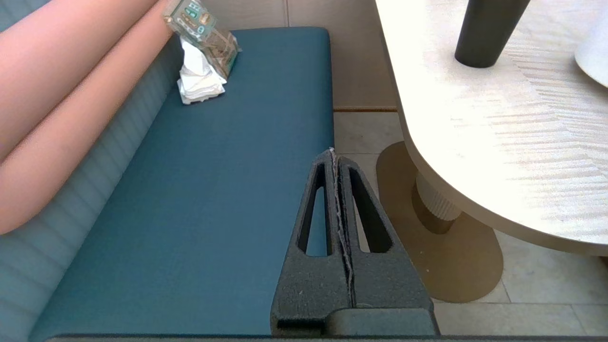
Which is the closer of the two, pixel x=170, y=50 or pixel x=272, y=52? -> pixel x=170, y=50
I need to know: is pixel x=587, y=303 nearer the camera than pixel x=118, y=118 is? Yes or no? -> No.
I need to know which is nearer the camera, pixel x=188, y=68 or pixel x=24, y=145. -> pixel x=24, y=145
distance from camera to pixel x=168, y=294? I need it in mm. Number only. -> 515
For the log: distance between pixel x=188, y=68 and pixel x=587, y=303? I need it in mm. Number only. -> 1411
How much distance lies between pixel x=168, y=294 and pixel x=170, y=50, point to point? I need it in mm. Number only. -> 747
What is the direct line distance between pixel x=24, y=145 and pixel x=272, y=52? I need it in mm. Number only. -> 798
